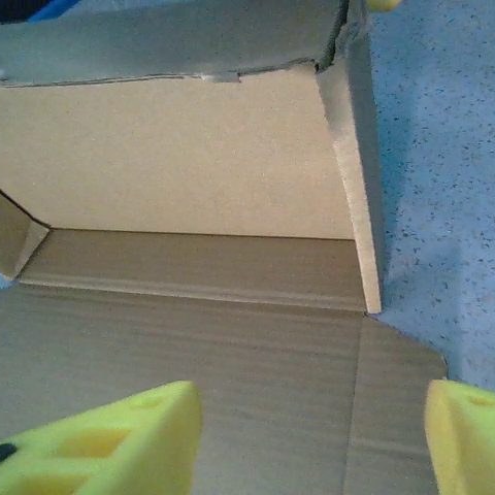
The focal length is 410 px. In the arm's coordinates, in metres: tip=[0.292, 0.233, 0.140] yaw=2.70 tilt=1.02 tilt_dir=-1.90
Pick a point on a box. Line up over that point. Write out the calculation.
Box: pixel (177, 180)
Where the gripper would land: (359, 454)
Gap right in the image ≈ -0.091 m
Gap up in the image ≈ 0.141 m
Image right, in the arm's axes = (cos(yaw), sin(yaw)) = (cos(2.70), sin(2.70)) = (-0.904, 0.427)
Image up, in the arm's axes = (-sin(yaw), cos(yaw)) = (-0.427, -0.904)
Move = gap right × image right + gap up × image up = -0.091 × (-0.904, 0.427) + 0.141 × (-0.427, -0.904) = (0.022, -0.166) m
New position = tip + move = (0.292, 0.233) + (0.022, -0.166) = (0.314, 0.067) m
Distance to move = √(0.022² + (-0.166)²) = 0.167 m
Lined up before moving (within 0.02 m)? 0.167 ≥ 0.02, so no
